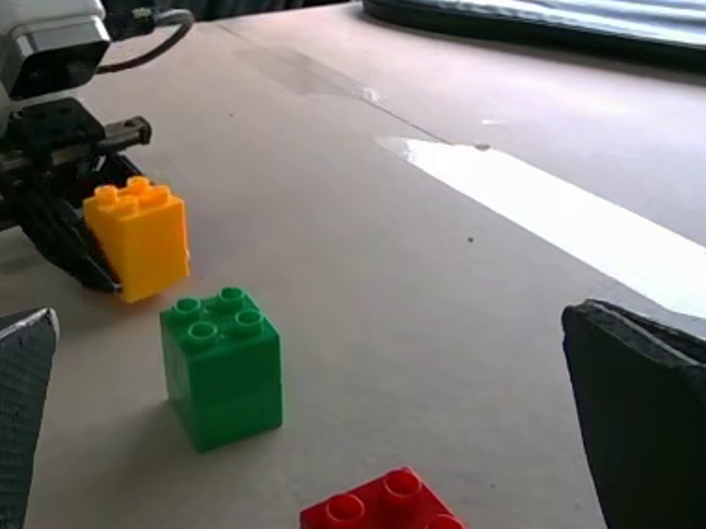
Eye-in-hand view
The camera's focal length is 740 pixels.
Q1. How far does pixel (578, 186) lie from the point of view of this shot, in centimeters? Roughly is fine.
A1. 41

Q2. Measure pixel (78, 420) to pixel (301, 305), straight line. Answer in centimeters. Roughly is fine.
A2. 10

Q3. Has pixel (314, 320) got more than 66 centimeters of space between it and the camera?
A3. No

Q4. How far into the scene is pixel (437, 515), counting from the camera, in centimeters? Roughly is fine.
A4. 16

